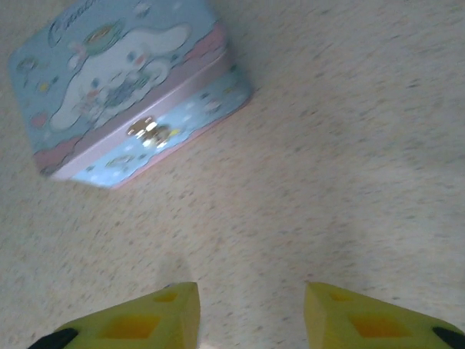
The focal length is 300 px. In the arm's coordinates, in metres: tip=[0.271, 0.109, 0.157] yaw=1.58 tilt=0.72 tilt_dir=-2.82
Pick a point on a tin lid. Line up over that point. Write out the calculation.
Tin lid: at (115, 61)
Going straight down, the gripper lands at: (301, 270)
Gap right in the image ≈ -0.122 m
Gap up in the image ≈ 0.154 m
Image right, in the arm's axes = (cos(yaw), sin(yaw)) = (cos(1.58), sin(1.58)) = (-0.009, 1.000)
Image up, in the arm's axes = (-sin(yaw), cos(yaw)) = (-1.000, -0.009)
Move = gap right · image right + gap up · image up = -0.122 · (-0.009, 1.000) + 0.154 · (-1.000, -0.009) = (-0.153, -0.123) m
New position = tip + move = (0.271, 0.109) + (-0.153, -0.123) = (0.118, -0.014) m
Length of the move = √((-0.153)² + (-0.123)²) = 0.196 m
Lined up before the move (within 0.02 m)? 0.196 ≥ 0.02, so no
